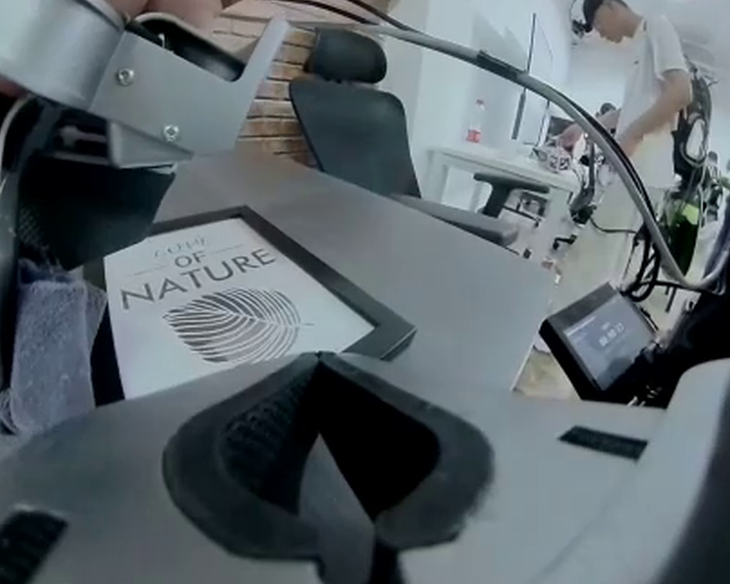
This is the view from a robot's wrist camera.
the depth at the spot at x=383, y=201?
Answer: About 34.9cm
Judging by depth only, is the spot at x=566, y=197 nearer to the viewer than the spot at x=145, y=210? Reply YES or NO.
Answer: NO
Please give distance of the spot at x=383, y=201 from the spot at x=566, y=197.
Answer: About 83.2cm
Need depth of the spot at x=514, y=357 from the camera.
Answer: About 16.4cm
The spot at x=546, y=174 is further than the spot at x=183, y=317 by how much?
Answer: About 68.7cm
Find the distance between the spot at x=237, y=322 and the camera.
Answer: About 14.0cm
